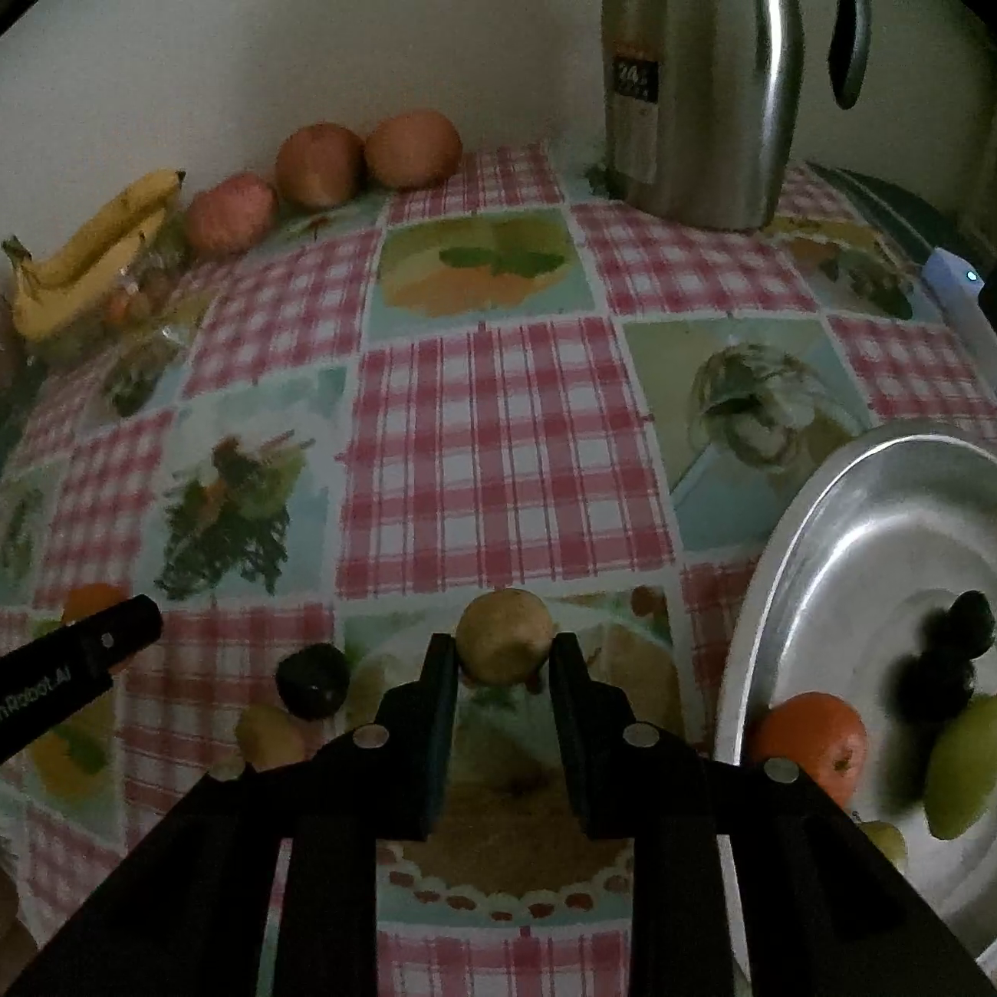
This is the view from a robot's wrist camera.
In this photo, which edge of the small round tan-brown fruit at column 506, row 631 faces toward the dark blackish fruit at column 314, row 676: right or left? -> left
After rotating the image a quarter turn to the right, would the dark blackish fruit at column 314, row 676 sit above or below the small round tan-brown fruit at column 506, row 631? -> above
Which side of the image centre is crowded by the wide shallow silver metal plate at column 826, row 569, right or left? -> right
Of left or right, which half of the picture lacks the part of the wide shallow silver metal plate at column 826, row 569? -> left
